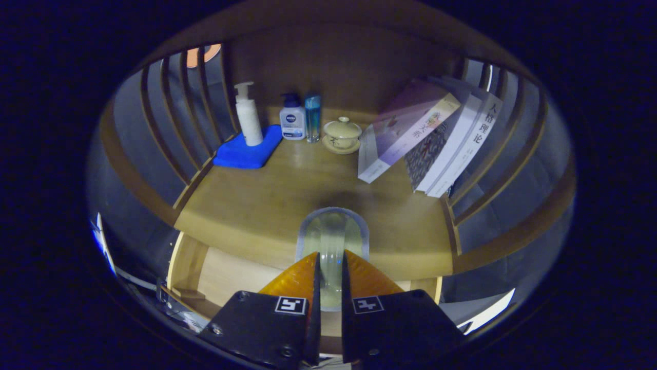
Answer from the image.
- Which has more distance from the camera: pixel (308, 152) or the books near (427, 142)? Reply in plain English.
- I think pixel (308, 152).
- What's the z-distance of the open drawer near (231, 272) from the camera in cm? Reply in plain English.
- 26.9 centimetres or so.
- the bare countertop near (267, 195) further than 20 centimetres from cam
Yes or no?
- Yes
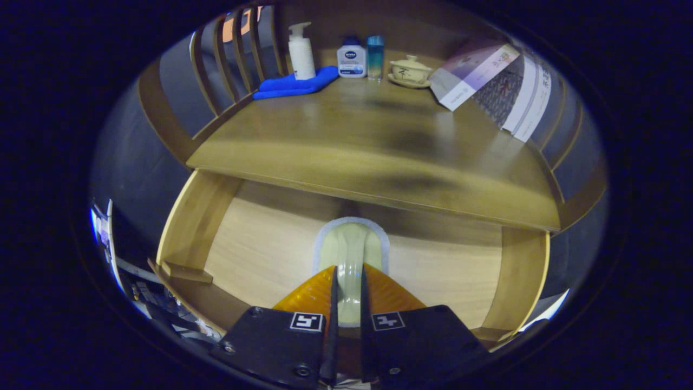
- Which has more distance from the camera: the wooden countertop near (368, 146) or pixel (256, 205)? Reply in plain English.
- I think pixel (256, 205).
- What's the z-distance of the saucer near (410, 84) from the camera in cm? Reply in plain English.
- 24.8 centimetres or so.
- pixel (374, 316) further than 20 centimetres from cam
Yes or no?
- No
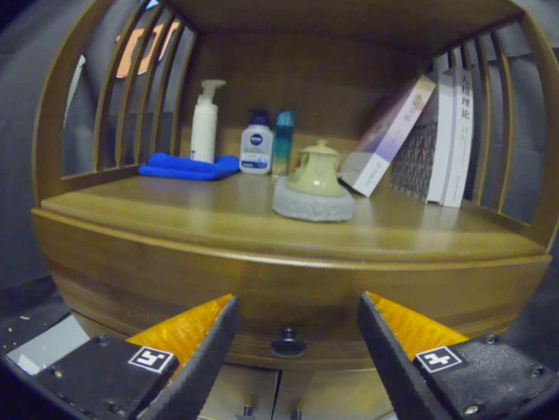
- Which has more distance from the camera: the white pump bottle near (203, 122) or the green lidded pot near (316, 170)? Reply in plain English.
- I think the white pump bottle.
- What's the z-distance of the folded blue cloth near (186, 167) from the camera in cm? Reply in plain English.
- 35.4 centimetres or so.
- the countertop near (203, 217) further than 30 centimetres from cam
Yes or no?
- No
